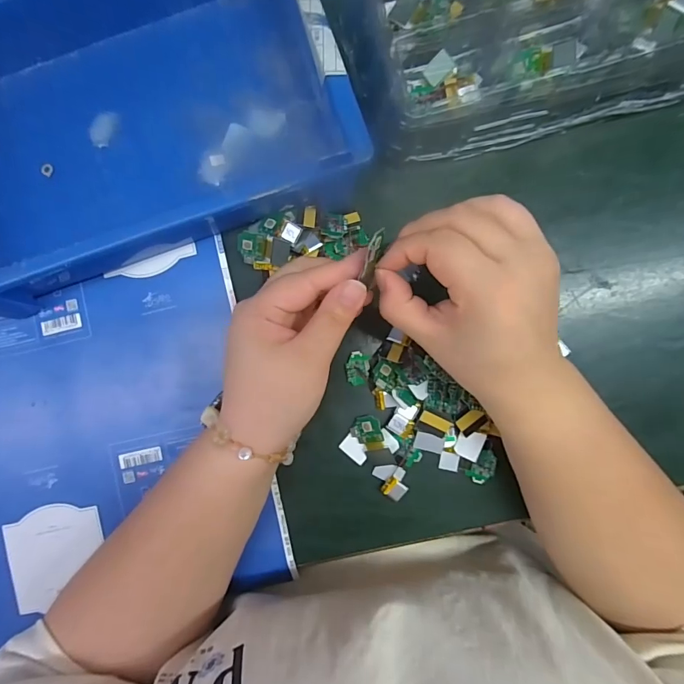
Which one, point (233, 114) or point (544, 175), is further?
point (544, 175)

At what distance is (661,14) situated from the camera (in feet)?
0.965

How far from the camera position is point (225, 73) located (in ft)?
1.038

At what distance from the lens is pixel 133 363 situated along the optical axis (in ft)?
1.046

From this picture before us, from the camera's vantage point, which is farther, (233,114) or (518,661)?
(233,114)

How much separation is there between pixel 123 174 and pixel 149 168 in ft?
0.073

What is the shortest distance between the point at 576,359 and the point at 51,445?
0.408 m

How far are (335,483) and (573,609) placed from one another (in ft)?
0.555

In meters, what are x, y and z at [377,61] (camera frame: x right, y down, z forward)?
(0.022, -0.189, 0.285)

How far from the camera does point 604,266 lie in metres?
0.340

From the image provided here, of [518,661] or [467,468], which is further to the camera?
[467,468]

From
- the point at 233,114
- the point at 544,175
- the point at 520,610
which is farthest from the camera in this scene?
the point at 544,175

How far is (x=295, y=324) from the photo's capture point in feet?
0.837

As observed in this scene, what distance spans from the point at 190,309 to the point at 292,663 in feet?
0.766

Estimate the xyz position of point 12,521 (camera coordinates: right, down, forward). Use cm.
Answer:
(-26.1, 14.0, 31.3)

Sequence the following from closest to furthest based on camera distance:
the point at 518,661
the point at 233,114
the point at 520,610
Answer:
the point at 518,661, the point at 520,610, the point at 233,114

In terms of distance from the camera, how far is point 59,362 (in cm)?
31.6

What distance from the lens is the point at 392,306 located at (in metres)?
0.249

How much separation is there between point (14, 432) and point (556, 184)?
1.527 feet

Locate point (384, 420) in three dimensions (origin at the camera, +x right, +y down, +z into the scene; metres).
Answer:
(0.030, 0.058, 0.325)

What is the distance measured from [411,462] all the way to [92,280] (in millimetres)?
283

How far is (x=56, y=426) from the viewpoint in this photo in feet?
1.029

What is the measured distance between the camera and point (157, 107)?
1.040 ft
